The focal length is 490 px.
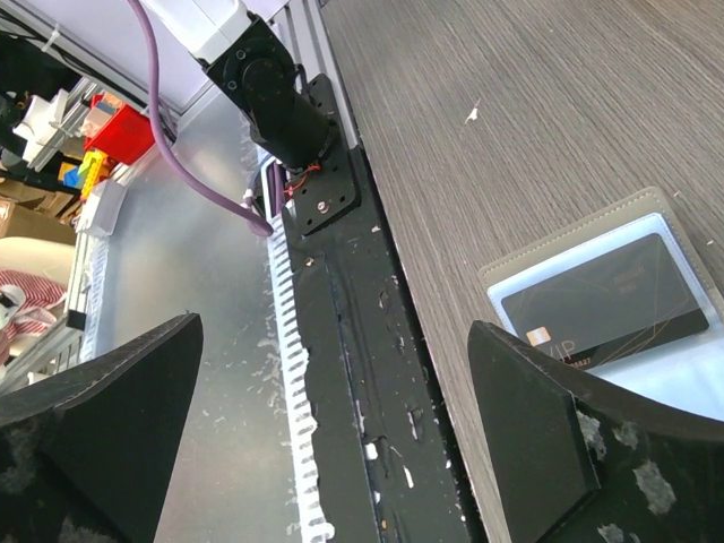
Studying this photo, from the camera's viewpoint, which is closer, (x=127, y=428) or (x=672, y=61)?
(x=127, y=428)

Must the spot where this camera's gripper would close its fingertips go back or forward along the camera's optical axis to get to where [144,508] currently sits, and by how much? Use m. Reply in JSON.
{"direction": "back", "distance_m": 0.042}

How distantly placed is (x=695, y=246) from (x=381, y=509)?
0.797 ft

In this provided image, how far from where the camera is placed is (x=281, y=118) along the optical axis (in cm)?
43.1

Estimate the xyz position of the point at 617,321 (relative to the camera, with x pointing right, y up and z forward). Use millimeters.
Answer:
(133, -26, 261)

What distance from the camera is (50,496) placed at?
72 millimetres

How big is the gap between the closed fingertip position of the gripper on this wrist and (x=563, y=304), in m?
0.17

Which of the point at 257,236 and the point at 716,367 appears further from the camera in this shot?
the point at 257,236

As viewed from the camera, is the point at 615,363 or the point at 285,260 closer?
the point at 615,363

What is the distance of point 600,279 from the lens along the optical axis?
261 millimetres

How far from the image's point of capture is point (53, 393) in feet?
0.28

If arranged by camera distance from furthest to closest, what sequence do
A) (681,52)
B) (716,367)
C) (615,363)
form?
1. (681,52)
2. (615,363)
3. (716,367)

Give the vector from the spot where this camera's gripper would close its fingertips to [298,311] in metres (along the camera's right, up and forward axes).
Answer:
(-0.047, -0.018, 0.284)

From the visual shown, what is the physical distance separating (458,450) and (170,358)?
0.24 meters

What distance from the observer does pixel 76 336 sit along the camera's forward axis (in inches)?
27.63

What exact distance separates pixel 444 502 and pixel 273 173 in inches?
15.17

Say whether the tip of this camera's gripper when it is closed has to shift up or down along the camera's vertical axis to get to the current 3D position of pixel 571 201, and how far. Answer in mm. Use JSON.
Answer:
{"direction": "up", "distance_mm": 62}

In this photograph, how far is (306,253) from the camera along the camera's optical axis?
454 mm

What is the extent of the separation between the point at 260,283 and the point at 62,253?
1331mm

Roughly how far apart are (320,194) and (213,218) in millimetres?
186

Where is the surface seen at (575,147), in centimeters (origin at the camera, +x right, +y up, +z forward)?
(14.2, 8.3, 33.3)

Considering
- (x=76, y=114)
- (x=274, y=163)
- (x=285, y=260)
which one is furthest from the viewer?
(x=76, y=114)

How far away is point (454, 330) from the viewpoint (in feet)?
1.11

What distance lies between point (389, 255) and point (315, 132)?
0.490 feet

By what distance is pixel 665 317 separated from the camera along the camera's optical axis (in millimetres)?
251

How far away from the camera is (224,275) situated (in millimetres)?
527

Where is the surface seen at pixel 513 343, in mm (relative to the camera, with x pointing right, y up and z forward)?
(36, -17, 120)
